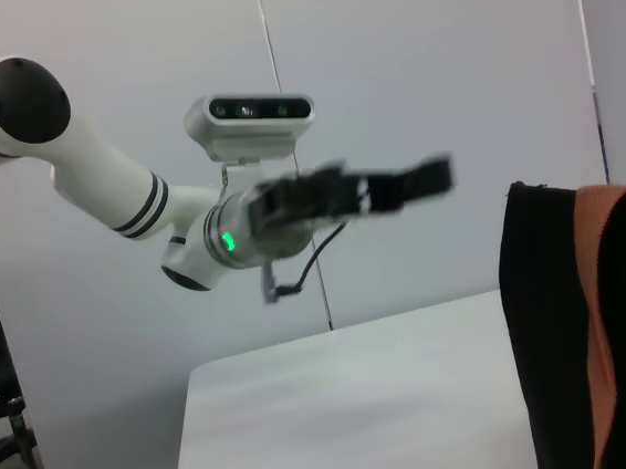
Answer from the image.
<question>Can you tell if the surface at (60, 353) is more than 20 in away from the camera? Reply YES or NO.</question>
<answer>YES</answer>
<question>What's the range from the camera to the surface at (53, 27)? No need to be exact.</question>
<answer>around 31 in</answer>
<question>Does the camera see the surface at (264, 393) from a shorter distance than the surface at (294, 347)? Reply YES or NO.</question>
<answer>YES</answer>
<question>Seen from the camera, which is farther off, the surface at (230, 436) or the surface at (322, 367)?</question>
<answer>the surface at (322, 367)</answer>
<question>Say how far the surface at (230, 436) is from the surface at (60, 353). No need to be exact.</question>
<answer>around 14 in</answer>
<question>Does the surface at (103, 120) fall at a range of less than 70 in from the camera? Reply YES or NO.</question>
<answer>YES</answer>
